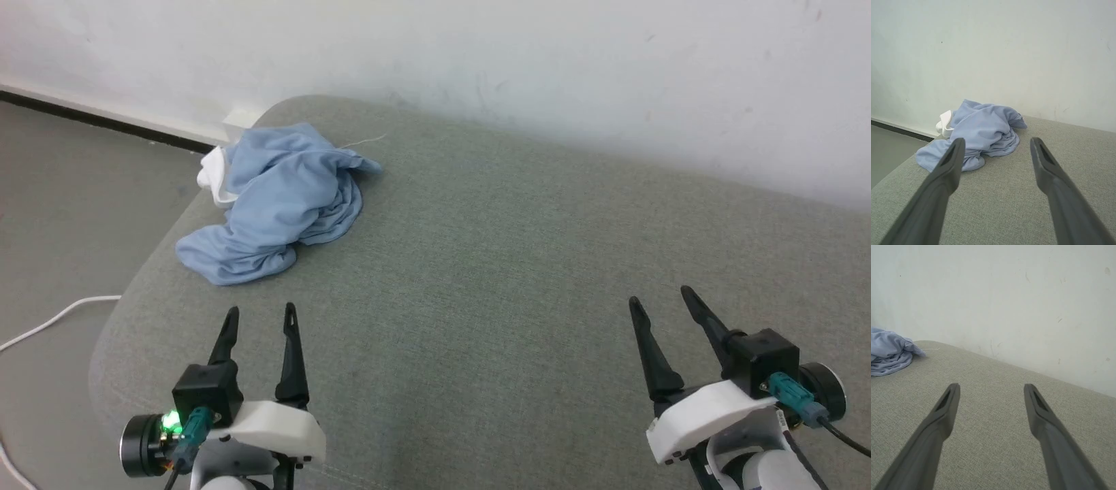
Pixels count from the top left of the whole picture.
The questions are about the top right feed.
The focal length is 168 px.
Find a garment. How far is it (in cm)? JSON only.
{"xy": [984, 134], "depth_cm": 32.2}
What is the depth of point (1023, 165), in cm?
33.1
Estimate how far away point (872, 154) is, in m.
0.945
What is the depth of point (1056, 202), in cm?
6.7
